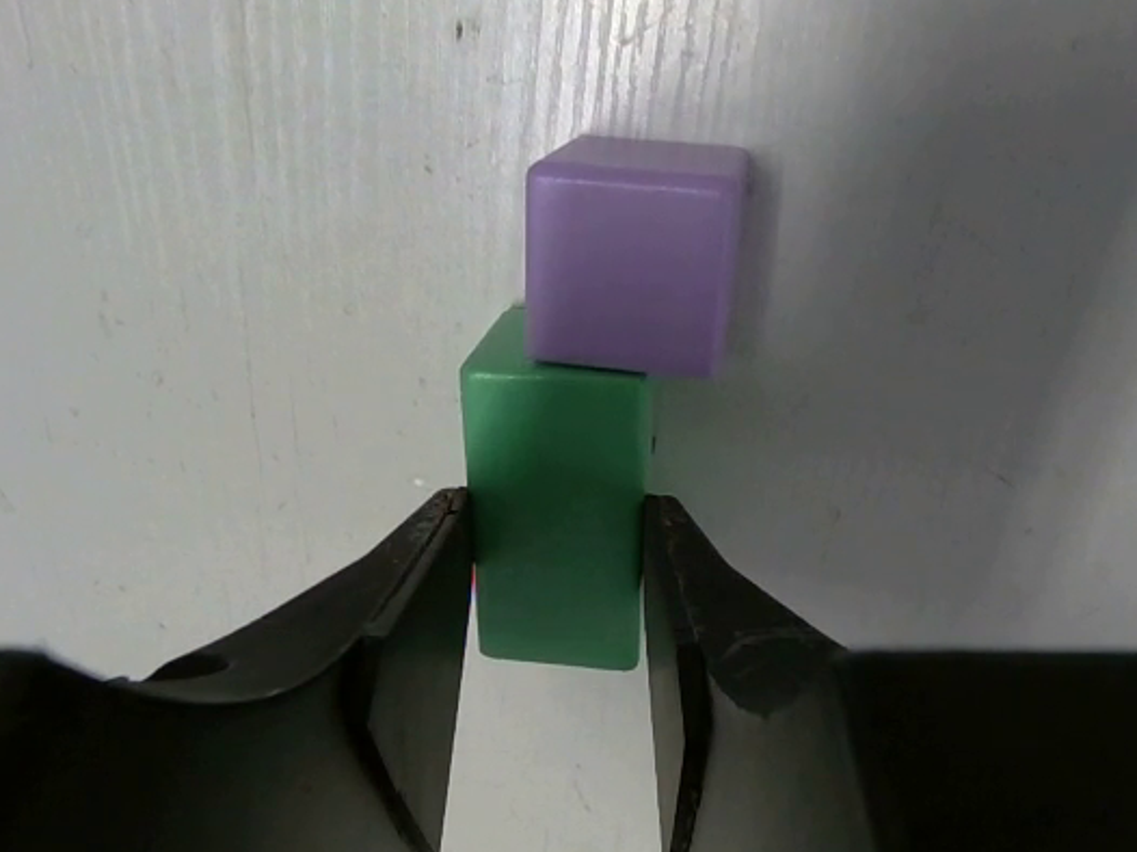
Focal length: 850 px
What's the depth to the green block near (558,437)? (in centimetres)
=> roughly 13.4 centimetres
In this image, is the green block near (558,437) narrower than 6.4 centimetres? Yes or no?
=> yes
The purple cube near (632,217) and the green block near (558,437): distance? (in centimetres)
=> roughly 3.7 centimetres
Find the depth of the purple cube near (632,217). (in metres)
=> roughly 0.117 metres
